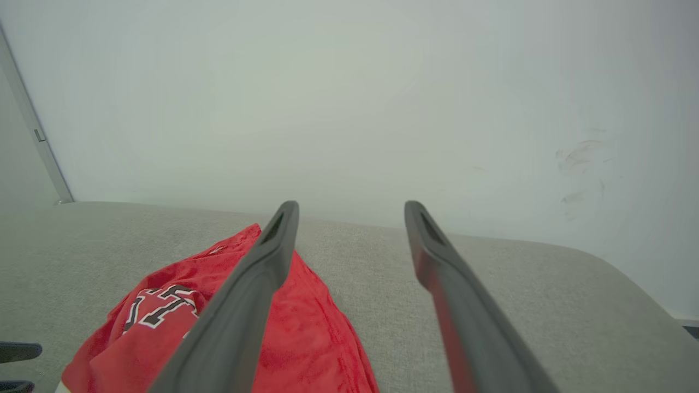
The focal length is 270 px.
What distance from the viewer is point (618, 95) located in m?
0.467

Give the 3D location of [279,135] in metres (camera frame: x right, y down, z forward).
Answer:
(-0.157, -0.133, 0.609)

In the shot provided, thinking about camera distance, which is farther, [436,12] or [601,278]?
[436,12]

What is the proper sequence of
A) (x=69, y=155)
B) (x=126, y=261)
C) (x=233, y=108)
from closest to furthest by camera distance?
(x=126, y=261), (x=233, y=108), (x=69, y=155)

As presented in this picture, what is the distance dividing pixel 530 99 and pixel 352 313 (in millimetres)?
508

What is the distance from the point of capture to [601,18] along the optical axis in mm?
429

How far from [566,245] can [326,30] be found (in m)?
0.698

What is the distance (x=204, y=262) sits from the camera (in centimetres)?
33.1

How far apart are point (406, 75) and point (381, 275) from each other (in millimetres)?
387

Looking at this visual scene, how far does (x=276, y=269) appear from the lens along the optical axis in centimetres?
8.4

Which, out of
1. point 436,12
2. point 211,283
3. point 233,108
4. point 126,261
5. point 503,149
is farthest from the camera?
point 233,108

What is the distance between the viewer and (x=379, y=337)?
0.849 ft

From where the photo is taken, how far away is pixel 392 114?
1.803 feet

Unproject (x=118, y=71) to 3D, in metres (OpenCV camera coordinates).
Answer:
(-0.552, -0.295, 0.617)

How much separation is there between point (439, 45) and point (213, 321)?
56.3 centimetres

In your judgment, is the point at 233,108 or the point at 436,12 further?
the point at 233,108

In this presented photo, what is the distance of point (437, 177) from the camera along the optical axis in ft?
1.915

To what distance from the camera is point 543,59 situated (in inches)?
18.44

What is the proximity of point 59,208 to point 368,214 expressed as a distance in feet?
2.181

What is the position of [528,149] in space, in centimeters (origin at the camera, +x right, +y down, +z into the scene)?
(36.6, -9.0, 53.0)

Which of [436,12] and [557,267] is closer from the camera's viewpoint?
[557,267]

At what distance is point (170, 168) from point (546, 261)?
33.34 inches

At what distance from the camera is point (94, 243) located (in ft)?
1.291
